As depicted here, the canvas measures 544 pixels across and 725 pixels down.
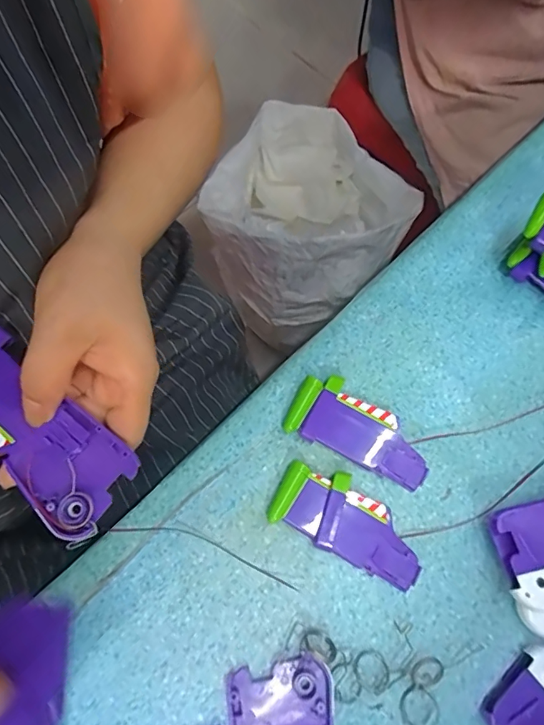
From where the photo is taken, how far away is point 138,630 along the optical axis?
0.828 feet

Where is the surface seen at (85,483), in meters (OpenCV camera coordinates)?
(-0.097, 0.062, 0.243)

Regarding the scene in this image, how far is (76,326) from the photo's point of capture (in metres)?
0.227

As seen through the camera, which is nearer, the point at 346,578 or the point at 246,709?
the point at 246,709

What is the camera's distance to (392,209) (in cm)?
78.1

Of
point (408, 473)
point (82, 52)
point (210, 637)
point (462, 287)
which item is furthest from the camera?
point (462, 287)

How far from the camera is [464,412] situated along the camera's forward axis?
1.002 feet

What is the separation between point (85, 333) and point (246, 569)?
15.7 centimetres

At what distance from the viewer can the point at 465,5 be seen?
0.577 m

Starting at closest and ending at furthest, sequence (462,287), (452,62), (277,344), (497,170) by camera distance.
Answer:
(462,287) < (497,170) < (452,62) < (277,344)

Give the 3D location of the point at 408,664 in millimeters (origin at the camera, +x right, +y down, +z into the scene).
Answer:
(73, 162, 251)

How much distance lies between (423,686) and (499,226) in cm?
31.4

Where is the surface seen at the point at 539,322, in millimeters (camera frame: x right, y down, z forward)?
(189, -28, 331)

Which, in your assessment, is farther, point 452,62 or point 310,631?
point 452,62

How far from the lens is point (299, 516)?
27.0 centimetres

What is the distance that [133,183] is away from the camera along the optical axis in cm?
28.3

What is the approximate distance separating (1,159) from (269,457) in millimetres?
209

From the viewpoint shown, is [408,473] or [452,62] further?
[452,62]

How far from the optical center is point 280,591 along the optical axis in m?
0.263

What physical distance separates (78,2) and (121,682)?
1.079 ft

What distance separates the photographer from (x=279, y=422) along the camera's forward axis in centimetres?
29.8

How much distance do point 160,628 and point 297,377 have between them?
0.164m

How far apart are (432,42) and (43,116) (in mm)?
590
